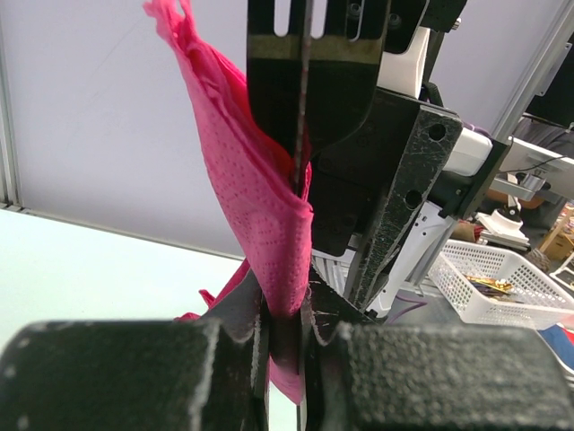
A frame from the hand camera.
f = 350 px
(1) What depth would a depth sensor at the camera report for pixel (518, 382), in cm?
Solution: 3.1 cm.
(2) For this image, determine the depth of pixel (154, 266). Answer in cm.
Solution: 74.2 cm.
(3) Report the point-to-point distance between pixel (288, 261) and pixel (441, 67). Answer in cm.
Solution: 77.1 cm.
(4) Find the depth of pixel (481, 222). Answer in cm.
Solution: 143.4 cm.
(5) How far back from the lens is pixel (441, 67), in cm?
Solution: 71.7 cm.
